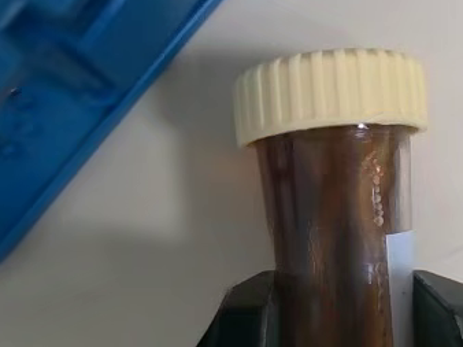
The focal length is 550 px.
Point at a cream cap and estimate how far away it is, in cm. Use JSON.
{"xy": [330, 96], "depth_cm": 8.0}
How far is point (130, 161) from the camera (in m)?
0.109
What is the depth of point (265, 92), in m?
0.082
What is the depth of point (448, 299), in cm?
8.1
